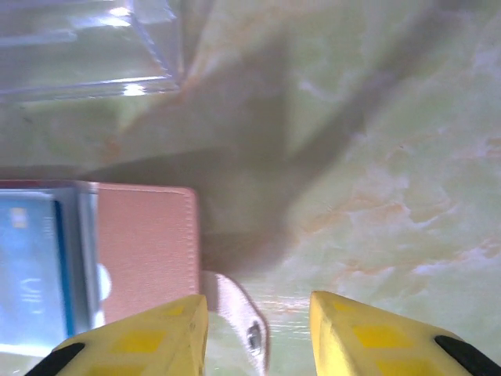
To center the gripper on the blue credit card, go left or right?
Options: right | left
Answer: left
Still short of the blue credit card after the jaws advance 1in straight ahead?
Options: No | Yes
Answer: Yes
